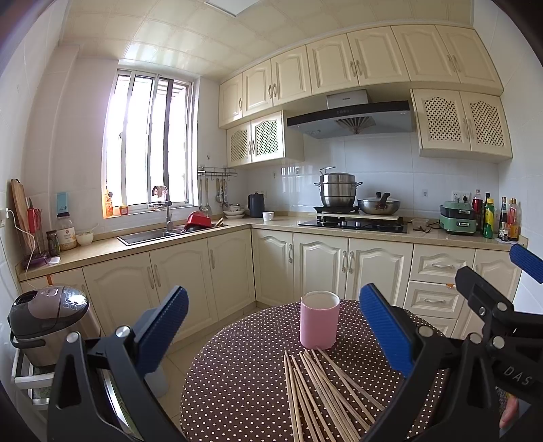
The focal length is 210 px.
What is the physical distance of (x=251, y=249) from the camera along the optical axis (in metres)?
1.74

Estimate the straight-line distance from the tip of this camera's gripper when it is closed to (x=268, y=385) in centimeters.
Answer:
29.9

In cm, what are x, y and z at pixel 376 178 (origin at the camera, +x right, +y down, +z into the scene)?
(86.7, -42.0, 158.3)

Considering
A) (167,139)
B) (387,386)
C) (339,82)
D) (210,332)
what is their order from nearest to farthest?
1. (387,386)
2. (339,82)
3. (210,332)
4. (167,139)

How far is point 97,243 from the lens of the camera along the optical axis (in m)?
1.07

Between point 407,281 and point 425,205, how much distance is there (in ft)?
2.41

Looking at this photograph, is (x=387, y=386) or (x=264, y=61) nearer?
(x=387, y=386)

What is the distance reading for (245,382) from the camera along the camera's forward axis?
307 mm

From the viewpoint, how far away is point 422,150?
1.09m

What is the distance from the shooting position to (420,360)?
0.05 m

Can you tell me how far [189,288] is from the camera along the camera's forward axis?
4.186ft

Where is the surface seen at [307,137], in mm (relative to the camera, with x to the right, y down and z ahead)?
(340, -891, 1902)

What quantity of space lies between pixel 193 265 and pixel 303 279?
2.572 feet

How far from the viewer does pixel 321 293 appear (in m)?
0.45

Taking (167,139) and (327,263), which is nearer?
(327,263)

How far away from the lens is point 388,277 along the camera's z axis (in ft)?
3.62

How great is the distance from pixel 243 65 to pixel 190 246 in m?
1.82

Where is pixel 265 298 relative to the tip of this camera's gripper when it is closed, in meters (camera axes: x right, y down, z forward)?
(-0.067, 0.575, 1.632)

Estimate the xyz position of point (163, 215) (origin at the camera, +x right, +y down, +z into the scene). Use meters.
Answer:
(-0.952, -0.115, 1.647)

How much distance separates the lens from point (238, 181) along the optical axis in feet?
7.58

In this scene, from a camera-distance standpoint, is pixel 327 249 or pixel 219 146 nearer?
pixel 327 249

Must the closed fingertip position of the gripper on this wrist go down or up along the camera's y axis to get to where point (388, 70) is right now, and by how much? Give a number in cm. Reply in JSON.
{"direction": "up", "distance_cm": 110.7}

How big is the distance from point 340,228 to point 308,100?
1.03 m

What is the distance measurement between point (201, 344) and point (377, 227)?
4.769 ft

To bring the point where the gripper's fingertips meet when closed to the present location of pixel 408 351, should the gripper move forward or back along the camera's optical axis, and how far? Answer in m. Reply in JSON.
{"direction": "back", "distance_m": 0.071}

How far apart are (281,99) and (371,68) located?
2.598 feet

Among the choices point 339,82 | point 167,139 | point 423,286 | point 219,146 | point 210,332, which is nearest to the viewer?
point 423,286
